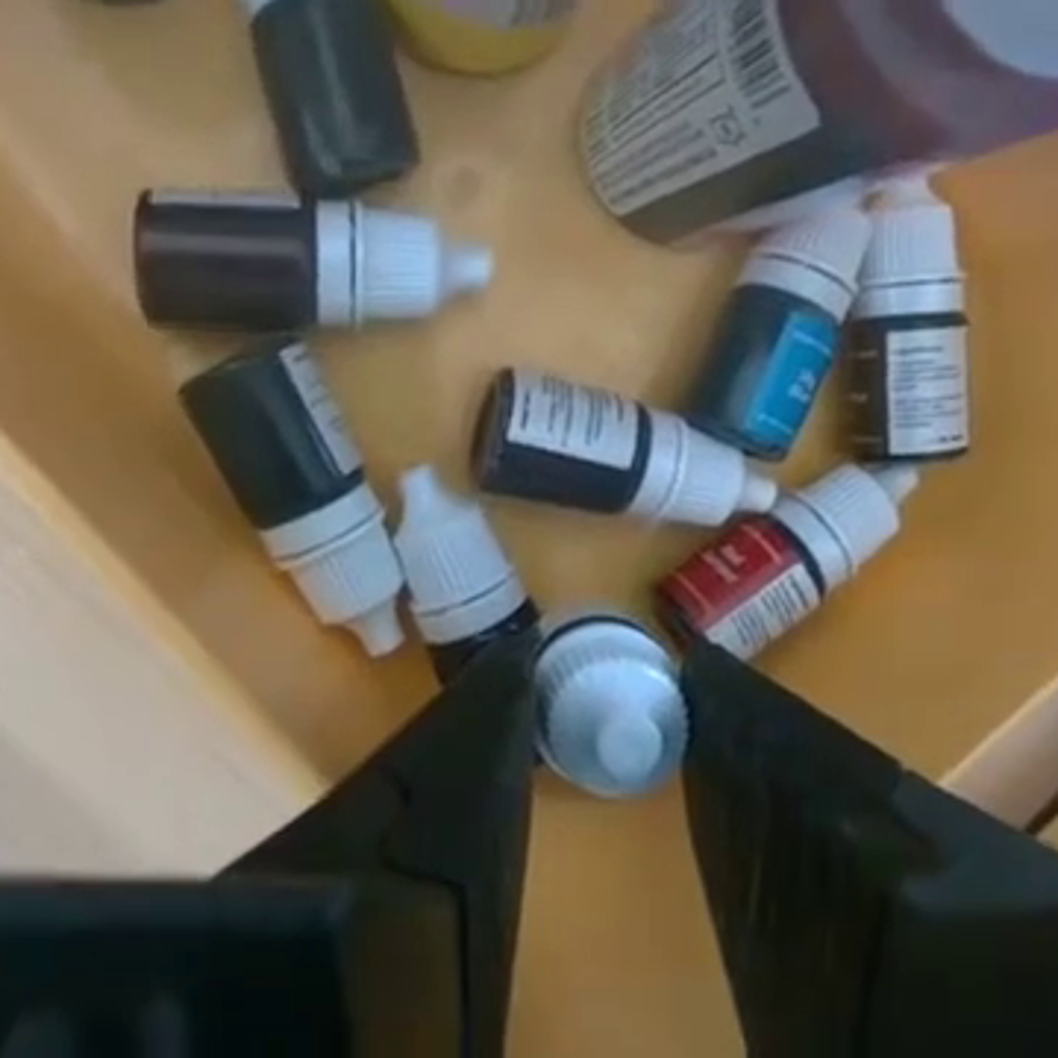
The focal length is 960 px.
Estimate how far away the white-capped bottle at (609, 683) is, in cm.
10.2
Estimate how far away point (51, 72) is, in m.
0.14
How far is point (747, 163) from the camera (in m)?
0.11
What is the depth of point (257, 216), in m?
0.13
